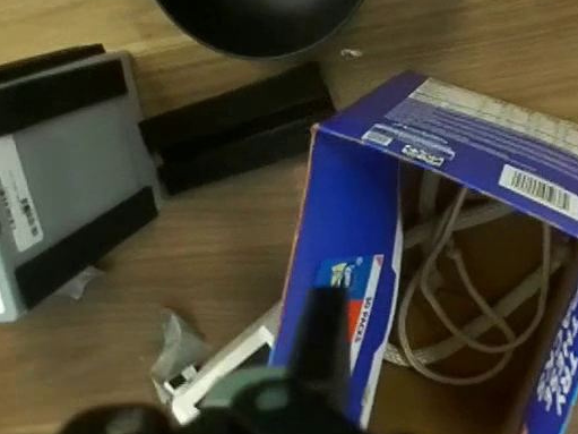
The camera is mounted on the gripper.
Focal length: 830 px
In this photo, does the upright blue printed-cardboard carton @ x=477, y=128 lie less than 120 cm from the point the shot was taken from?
yes
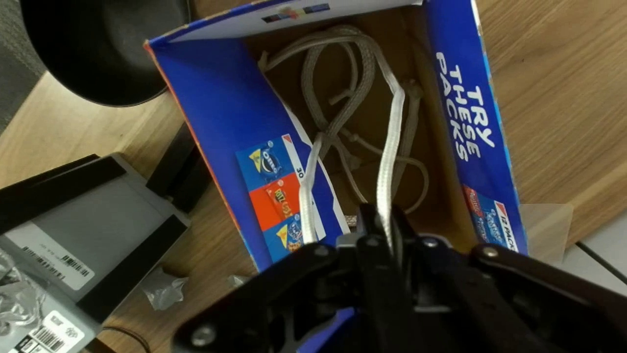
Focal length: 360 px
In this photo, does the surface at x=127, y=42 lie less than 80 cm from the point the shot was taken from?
yes
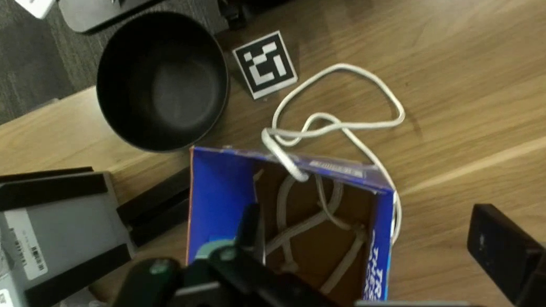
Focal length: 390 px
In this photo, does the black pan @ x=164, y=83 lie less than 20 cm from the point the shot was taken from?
no
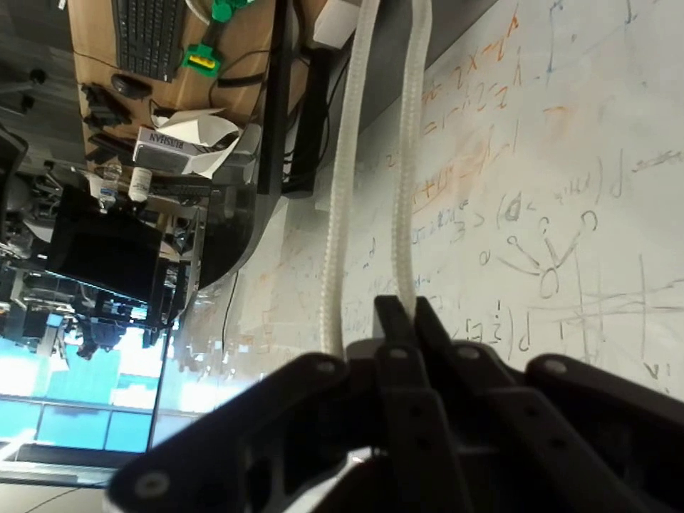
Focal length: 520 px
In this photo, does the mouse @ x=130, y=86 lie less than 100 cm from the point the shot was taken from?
no
